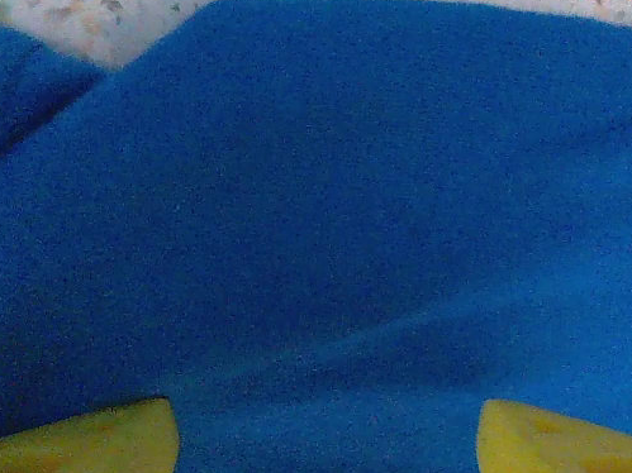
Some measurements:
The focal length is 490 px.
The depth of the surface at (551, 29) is 8.1cm.
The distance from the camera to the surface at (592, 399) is 10.8cm.
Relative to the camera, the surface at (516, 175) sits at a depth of 8.8cm.
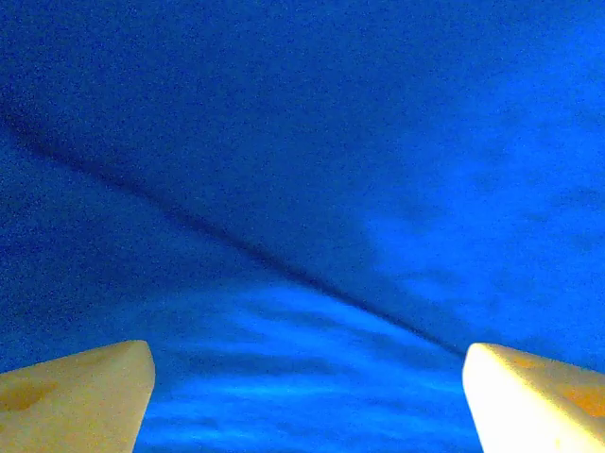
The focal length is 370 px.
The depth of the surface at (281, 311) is 12.8cm.
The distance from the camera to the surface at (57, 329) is 10.4cm.
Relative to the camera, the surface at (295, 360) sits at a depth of 13.9cm.
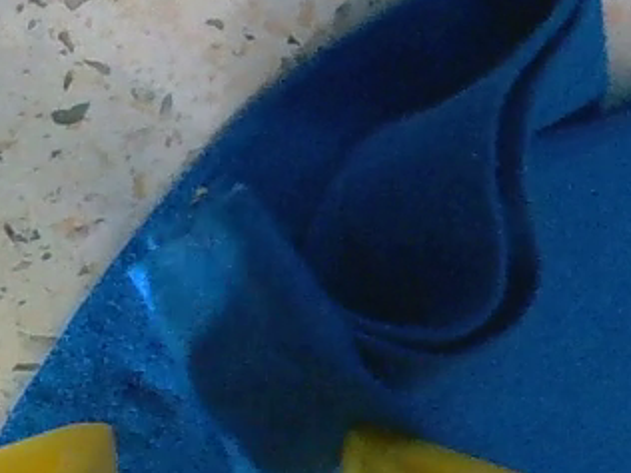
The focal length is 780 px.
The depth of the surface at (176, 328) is 9.3cm.
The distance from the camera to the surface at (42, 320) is 9.6cm.
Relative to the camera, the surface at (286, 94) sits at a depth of 9.8cm.
